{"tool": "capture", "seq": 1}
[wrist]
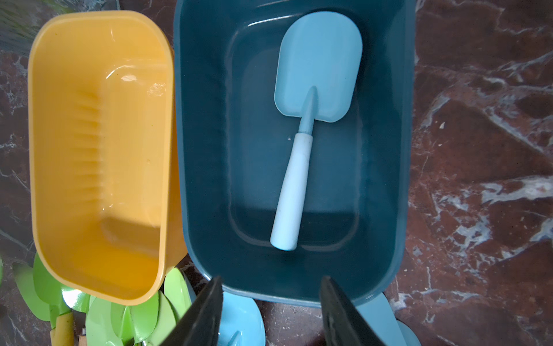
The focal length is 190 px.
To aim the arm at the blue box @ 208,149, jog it 6.2 cm left and 2.3 cm up.
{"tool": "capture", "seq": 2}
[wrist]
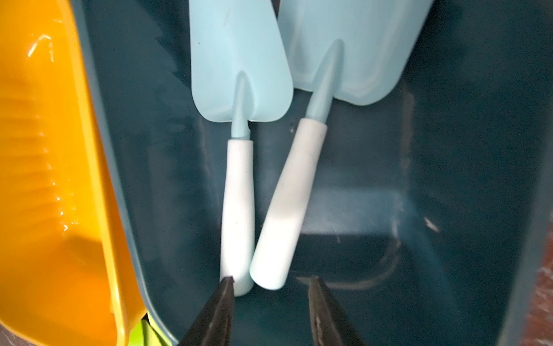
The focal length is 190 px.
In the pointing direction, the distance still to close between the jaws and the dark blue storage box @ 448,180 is 1.8 cm.
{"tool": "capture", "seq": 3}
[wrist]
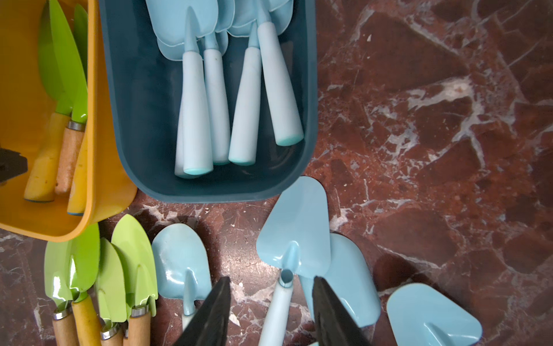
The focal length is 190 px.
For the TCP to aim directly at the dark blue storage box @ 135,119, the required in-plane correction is 12.5 cm left and 5.0 cm up.
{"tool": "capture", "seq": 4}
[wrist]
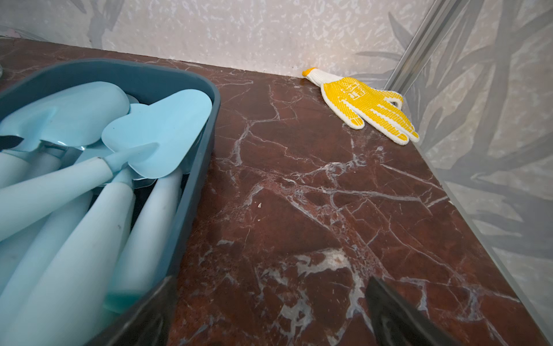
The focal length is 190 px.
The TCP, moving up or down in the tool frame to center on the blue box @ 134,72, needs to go 8.6 cm up.
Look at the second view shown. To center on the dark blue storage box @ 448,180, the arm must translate right.
